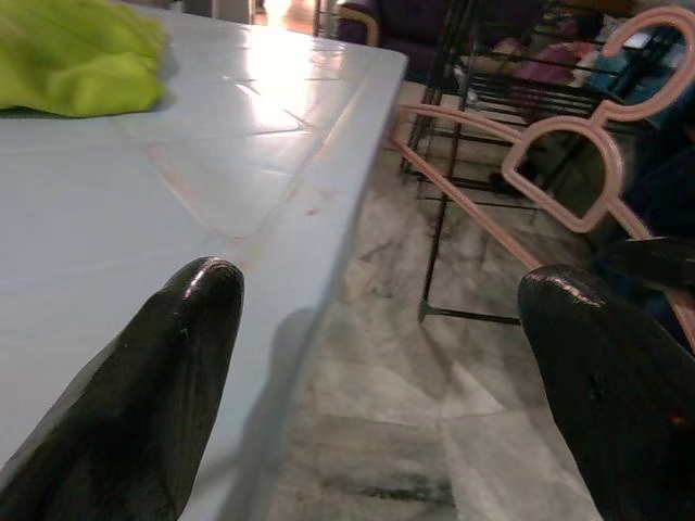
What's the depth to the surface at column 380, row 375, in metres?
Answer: Approximately 1.046 metres
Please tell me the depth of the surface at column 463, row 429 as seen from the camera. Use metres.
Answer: Approximately 0.970 metres
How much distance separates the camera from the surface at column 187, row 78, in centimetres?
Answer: Approximately 36.5 centimetres
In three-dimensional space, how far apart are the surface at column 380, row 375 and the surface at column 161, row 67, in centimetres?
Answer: Approximately 83.7 centimetres
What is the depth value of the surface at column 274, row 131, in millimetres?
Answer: Approximately 300 millimetres
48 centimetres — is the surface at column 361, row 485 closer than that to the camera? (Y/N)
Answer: N
